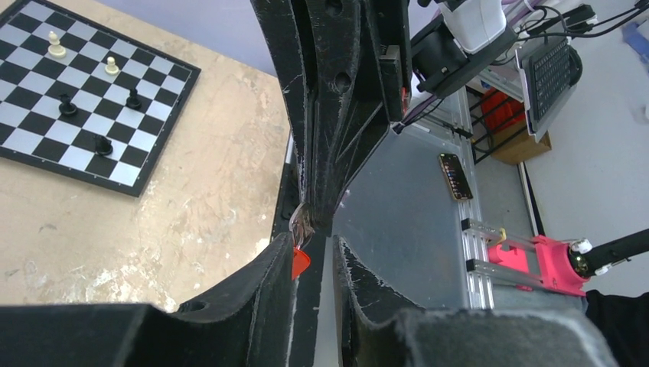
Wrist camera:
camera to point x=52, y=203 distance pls 495mm
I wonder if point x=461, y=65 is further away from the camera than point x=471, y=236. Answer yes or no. no
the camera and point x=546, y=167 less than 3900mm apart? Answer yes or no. yes
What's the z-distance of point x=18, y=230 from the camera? 464mm
